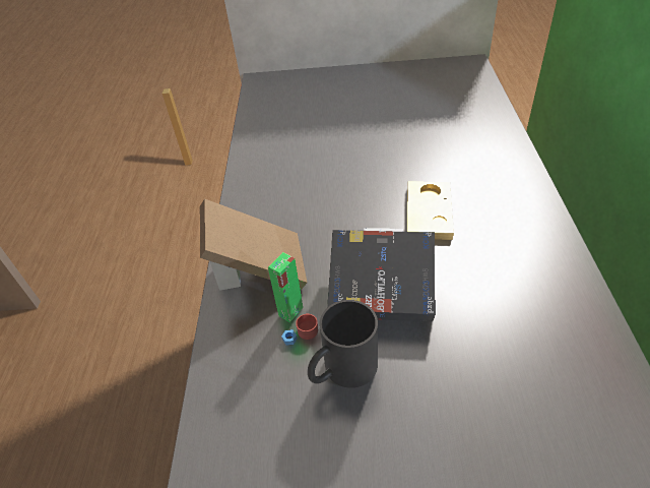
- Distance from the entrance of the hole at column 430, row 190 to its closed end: 0.011m
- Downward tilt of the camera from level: 45°
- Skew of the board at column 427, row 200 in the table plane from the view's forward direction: 11°
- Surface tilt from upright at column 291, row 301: 0°
